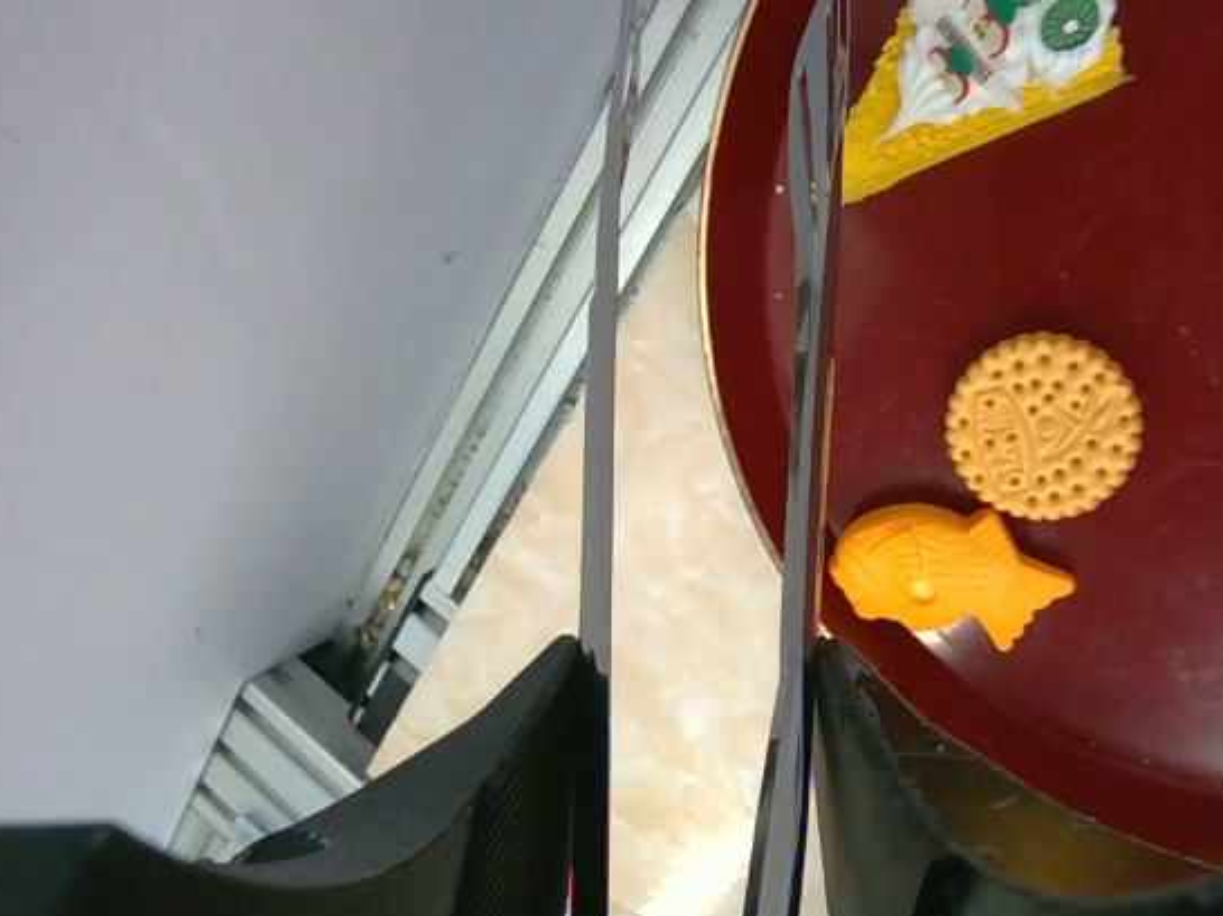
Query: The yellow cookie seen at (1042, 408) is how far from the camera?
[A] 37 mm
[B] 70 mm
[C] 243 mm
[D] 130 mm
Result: C
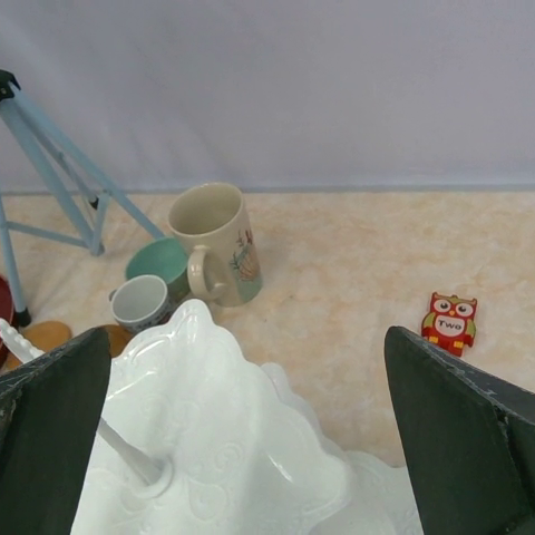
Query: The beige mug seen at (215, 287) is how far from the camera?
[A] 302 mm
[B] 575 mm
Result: B
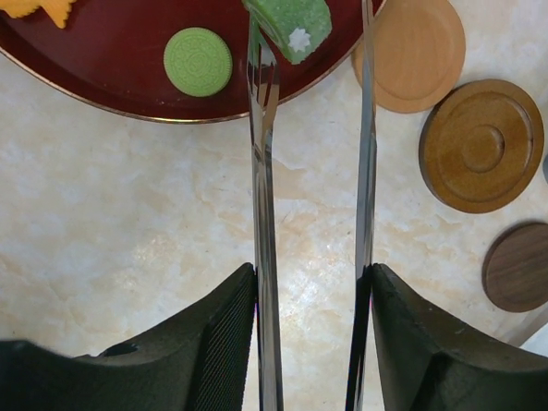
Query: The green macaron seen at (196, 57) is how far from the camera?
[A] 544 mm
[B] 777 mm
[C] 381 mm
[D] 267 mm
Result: D
